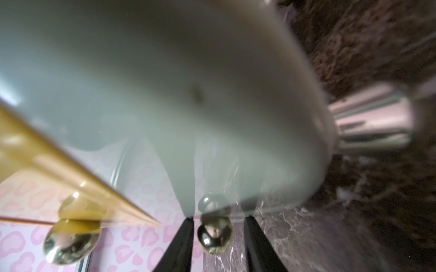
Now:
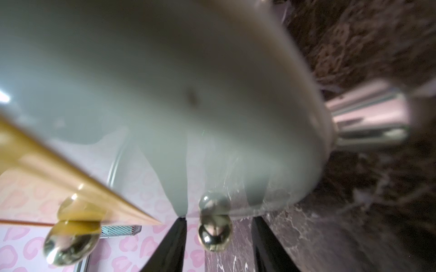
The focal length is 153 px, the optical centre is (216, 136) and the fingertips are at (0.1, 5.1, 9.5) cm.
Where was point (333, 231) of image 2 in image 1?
[319, 224]
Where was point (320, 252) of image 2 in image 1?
[307, 243]
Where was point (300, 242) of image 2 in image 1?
[290, 234]
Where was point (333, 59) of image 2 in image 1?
[326, 66]
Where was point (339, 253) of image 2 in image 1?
[322, 244]
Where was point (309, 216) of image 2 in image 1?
[299, 211]
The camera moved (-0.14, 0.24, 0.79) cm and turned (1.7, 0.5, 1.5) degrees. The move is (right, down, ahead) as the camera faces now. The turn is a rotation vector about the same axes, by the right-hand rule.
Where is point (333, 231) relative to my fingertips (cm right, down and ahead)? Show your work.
In image 1: (319, 224)
Lens distortion: small
With the camera's turn undone = (319, 224) rotated by (-1.7, -0.5, -1.5) degrees = (321, 227)
Disparity in x = 321 - 333 = -12 px
Pixels from centre = 321 - 216 = 105 px
Depth = (focal length * move right - pixels from centre * move ahead) / disparity = (153 * (-0.14) - 105 * 0.79) / (-12) = (-21.42 - 82.95) / (-12) = -104.37 / (-12) = 8.7 cm
Right of the camera: about 6.7 cm
Down from the camera: about 5.1 cm
From the fingertips = (right, down, depth) - fingertips = (6.7, 5.1, 8.7) - (0.1, 5.1, 9.5) = (6.6, 0.0, -0.8) cm
If I closed now, would that point be between the fingertips? no
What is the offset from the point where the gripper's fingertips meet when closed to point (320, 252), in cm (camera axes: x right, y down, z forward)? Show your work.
In image 1: (307, 243)
Lens distortion: small, but non-square pixels can throw off triangulation
Estimated depth: about 8.8 cm
Right of the camera: about 6.0 cm
Down from the camera: about 6.3 cm
From the fingertips = (right, down, depth) - fingertips = (6.0, 6.3, 8.8) - (0.1, 5.1, 9.5) = (5.9, 1.2, -0.7) cm
If I closed now, would that point be between the fingertips? no
